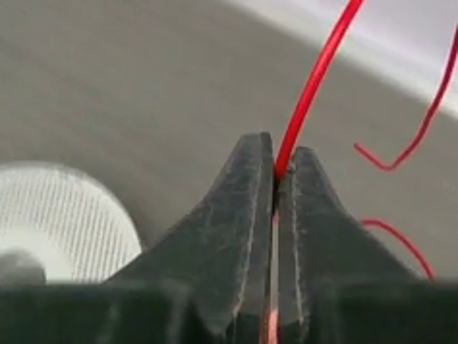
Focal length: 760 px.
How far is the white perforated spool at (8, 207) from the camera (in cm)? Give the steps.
Actual size ≈ 7.7 cm
Edge pixels: (8, 165), (8, 259)
Apparent size = 259 − 165 = 94 px
Distance = focal length × actual size / apparent size = 760 × 7.7 / 94 = 62.3 cm
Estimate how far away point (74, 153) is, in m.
0.691
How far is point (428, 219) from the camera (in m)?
0.658
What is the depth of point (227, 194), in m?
0.111
